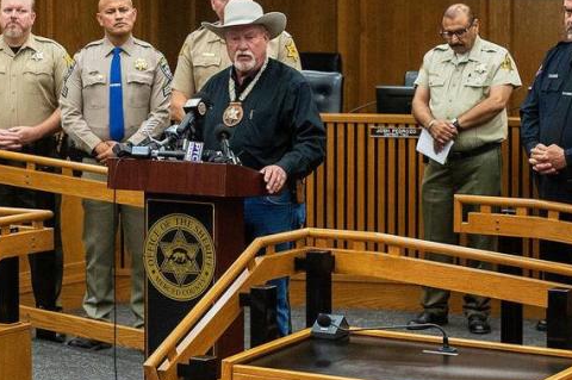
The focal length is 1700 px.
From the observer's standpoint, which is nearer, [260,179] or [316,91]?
[260,179]

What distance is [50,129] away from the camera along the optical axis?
7.21 metres

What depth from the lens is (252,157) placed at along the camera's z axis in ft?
18.4

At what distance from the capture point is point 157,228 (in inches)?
210

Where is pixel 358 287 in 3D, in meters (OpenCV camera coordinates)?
(0.35, 0.47, 8.15)

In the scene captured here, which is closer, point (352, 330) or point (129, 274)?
point (352, 330)

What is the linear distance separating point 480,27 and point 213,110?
5348 millimetres

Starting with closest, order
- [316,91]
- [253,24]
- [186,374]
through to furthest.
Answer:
[186,374] → [253,24] → [316,91]

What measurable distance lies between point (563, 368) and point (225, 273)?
3.44 feet

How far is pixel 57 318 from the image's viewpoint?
6.82 m

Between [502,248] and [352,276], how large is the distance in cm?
240

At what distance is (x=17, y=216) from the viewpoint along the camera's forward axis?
5658 mm

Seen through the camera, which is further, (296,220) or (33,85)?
(33,85)

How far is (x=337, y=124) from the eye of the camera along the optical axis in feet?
26.4

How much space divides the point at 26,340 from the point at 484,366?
1852 mm

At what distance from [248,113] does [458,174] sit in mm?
2118

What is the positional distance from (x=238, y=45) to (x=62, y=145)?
221cm

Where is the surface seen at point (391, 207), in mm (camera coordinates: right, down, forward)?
(498, 84, 8018)

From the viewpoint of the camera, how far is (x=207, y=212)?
5250mm

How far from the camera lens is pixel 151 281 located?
17.7 ft

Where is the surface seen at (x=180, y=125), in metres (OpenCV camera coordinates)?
(-0.34, -0.21, 5.49)

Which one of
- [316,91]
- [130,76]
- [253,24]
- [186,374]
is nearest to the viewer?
[186,374]

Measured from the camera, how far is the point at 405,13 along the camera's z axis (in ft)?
36.3
